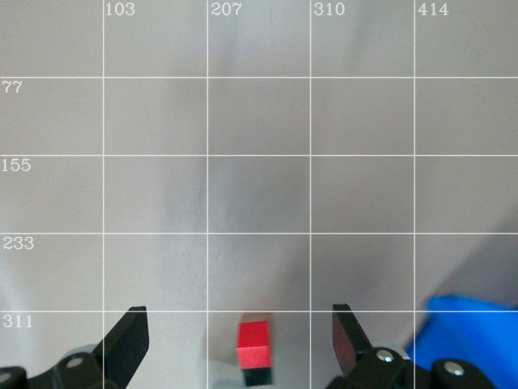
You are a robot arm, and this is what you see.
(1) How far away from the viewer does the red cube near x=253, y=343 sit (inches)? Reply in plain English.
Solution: From where the picture was taken, the red cube near x=253, y=343 is about 14.2 inches away.
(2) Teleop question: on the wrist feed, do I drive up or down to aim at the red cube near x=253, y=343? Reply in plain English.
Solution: For the fingers to point right at the red cube near x=253, y=343, the wrist-cam view says move down.
